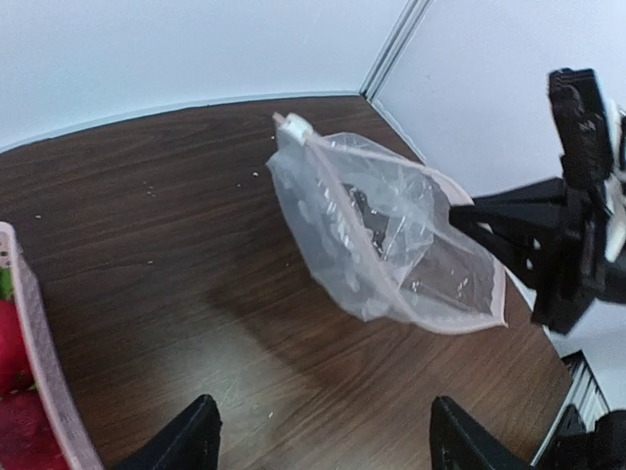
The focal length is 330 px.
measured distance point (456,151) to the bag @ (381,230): 464 millimeters
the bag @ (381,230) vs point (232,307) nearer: the bag @ (381,230)
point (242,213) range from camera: 380 millimeters
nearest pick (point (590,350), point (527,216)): point (527,216)
